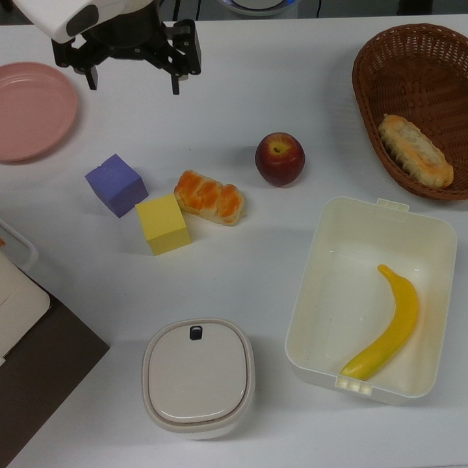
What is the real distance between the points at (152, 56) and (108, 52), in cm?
4.3
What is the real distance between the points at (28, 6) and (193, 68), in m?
0.193
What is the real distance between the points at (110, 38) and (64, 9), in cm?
8.0
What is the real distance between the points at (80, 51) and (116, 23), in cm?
12.0
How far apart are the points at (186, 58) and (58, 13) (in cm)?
16.6
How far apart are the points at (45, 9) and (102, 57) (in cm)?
13.6
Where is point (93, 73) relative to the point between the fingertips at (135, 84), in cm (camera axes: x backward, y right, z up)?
2.4, -4.1, 0.6
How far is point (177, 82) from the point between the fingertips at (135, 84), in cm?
5.6
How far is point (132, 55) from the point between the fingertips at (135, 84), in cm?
7.0
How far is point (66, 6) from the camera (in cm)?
47.1
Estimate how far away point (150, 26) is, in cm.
56.0
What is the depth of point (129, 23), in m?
0.535
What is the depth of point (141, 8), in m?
0.530
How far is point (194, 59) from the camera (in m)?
0.622
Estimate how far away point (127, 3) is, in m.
0.503
